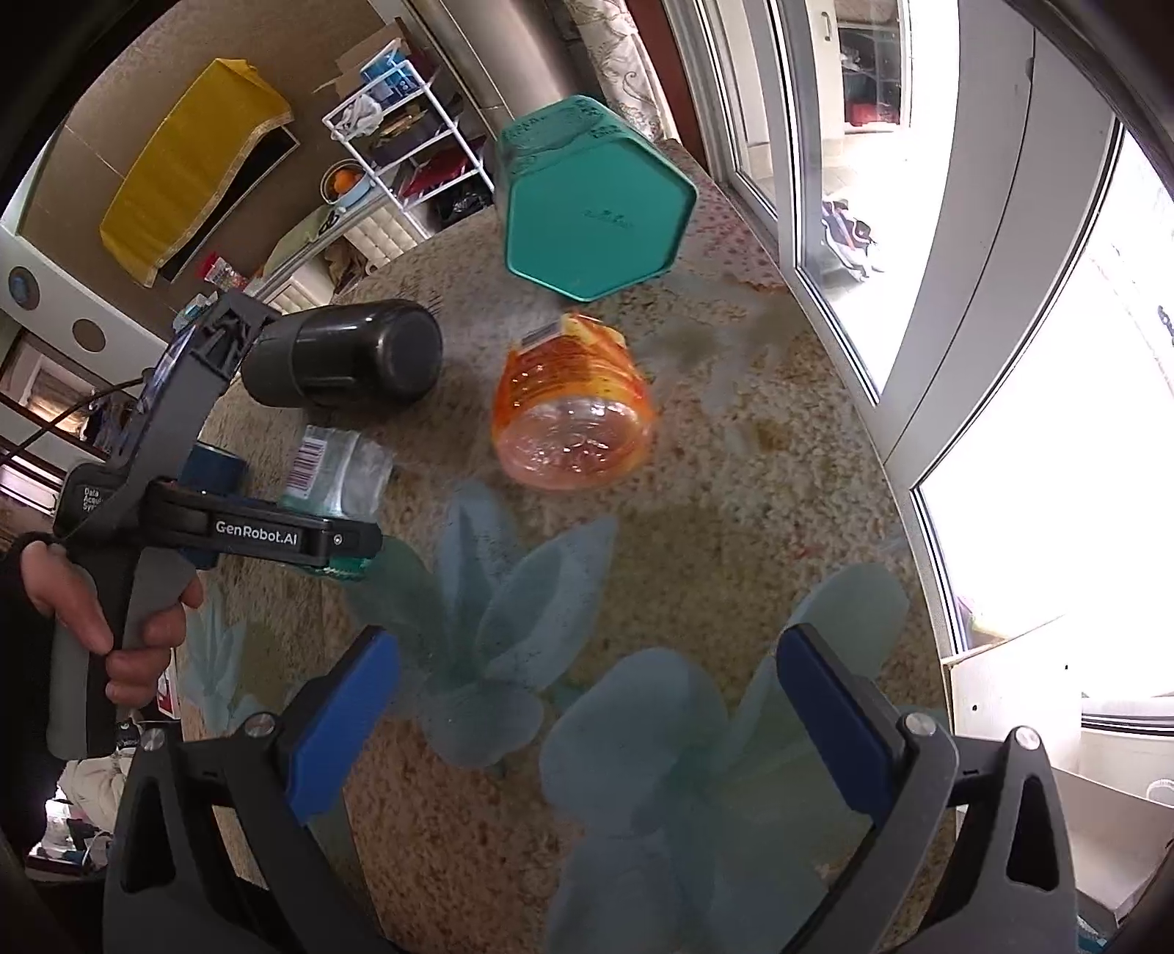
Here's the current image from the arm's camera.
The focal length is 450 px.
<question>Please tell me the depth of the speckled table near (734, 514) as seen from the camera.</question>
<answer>Depth: 18.9 centimeters.</answer>
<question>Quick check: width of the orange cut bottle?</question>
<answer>It measures about 6.5 centimeters.</answer>
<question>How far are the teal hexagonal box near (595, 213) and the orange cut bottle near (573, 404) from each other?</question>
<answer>Looks like 11.6 centimeters.</answer>
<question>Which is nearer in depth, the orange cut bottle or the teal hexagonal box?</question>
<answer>The orange cut bottle.</answer>
